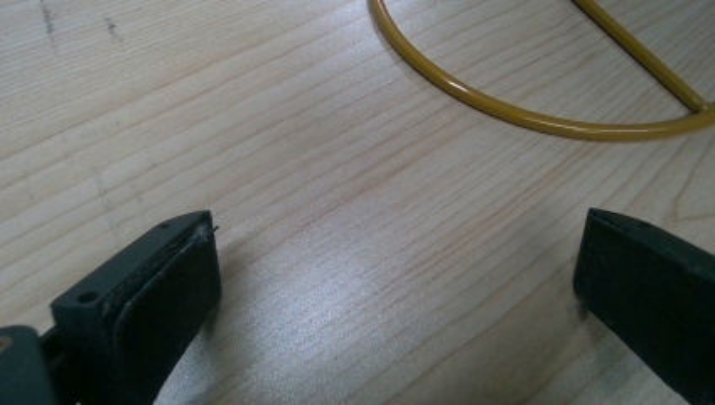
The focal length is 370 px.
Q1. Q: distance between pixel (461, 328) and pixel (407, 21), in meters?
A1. 0.133

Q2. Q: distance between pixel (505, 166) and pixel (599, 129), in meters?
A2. 0.039

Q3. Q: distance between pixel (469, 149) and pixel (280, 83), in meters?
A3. 0.079

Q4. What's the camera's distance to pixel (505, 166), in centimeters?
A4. 13.1

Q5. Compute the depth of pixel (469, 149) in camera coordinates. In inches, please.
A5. 5.3

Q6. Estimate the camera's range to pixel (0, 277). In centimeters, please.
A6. 11.5

